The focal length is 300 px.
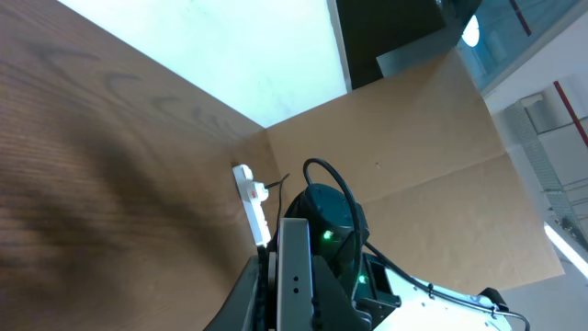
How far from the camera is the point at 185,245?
483 mm

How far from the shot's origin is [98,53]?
0.453 m

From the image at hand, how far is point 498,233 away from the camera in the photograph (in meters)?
0.966

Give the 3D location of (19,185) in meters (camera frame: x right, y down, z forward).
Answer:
(-0.263, 0.019, 0.281)

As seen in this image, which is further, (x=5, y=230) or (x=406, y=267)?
(x=406, y=267)

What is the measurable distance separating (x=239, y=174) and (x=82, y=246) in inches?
18.25

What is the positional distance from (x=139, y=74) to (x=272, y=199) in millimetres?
586

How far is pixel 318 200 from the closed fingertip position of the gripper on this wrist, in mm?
181

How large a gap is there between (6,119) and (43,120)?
0.037m

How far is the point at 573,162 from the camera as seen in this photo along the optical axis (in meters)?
2.675

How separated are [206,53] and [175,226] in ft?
1.235

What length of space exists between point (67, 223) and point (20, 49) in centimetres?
20.7

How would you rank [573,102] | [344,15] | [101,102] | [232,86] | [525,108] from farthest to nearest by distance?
[525,108] > [573,102] > [232,86] > [344,15] > [101,102]

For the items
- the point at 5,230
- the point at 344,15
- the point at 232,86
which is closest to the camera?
the point at 5,230

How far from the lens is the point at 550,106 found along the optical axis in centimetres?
275.1

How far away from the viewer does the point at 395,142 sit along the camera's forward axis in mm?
1069

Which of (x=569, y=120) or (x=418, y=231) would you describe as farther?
(x=569, y=120)

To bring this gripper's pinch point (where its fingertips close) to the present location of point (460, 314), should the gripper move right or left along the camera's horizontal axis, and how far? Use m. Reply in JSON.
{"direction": "right", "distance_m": 0.188}

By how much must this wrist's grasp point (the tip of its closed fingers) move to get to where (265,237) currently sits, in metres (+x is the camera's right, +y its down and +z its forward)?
(-0.075, 0.147, 0.659)

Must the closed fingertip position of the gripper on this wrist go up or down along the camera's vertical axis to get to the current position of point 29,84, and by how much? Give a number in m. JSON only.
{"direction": "up", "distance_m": 0.125}

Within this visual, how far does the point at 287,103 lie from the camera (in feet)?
3.449

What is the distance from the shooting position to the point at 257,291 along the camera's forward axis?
0.073 m

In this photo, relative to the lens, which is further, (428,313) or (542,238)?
(542,238)

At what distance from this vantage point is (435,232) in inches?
39.82

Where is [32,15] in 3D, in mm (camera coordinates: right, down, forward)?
(-326, -186, 366)

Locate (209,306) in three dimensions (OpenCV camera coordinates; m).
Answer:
(-0.142, 0.229, 0.484)

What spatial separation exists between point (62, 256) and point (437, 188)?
1023mm
